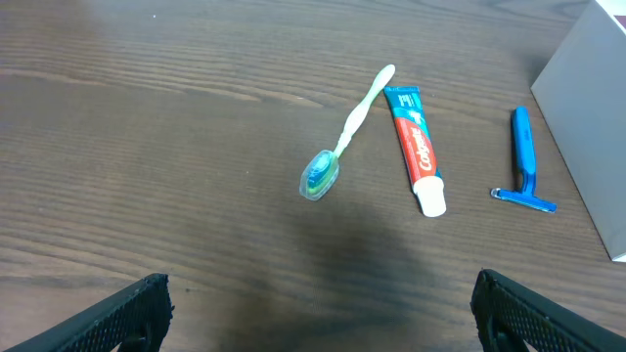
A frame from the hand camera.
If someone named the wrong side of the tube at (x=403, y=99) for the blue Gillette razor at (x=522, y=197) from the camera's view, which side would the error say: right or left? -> Left.
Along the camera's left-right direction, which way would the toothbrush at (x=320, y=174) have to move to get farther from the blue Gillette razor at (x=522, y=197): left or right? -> Left.
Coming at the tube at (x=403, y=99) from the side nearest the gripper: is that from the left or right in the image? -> Left.
